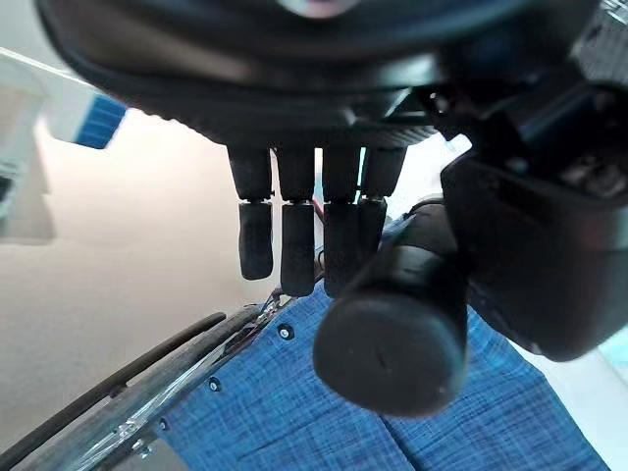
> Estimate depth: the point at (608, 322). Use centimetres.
Maybe 6.0 cm.
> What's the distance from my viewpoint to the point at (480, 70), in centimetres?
About 5.4 cm.
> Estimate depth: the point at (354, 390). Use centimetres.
That's 6.8 cm.
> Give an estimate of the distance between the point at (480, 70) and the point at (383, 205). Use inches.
Close to 3.0 in.
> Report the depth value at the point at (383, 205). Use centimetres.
Approximately 12.9 cm.
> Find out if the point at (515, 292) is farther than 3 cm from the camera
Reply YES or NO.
YES
